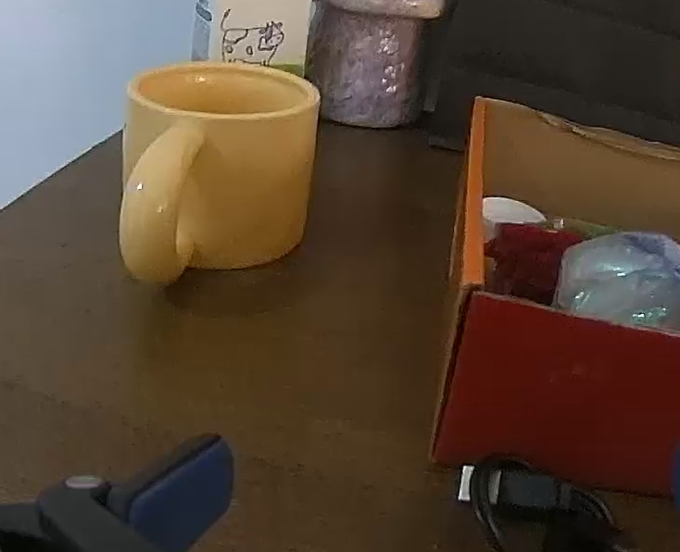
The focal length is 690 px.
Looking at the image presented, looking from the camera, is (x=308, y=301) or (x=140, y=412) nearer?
(x=140, y=412)

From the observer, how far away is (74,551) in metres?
0.079

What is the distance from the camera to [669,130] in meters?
0.476

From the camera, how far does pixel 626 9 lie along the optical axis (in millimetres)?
448

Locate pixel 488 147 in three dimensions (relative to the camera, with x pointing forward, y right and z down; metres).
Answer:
(0.401, 0.088, -0.077)

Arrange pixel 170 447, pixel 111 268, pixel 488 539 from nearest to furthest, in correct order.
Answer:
pixel 488 539 → pixel 170 447 → pixel 111 268

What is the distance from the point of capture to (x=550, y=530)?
0.655ft

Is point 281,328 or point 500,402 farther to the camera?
point 281,328

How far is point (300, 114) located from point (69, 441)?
0.572 ft

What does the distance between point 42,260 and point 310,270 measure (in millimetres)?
135

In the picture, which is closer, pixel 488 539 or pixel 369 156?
pixel 488 539

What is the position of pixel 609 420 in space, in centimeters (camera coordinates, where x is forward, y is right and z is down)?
(20.6, 8.5, 4.7)

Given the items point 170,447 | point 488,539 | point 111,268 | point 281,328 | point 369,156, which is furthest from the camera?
point 369,156

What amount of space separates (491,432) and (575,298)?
0.081 meters

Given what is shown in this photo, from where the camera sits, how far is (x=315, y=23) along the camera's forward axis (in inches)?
21.04

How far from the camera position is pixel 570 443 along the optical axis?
0.214 m

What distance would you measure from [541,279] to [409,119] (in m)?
0.278

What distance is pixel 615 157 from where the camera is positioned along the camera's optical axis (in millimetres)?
386

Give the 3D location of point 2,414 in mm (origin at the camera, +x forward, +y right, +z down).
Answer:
(228, -125, 49)

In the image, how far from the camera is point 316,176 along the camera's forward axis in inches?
17.52

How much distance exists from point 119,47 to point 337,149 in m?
0.335

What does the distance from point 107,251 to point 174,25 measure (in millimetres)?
400

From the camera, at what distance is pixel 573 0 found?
1.500 feet
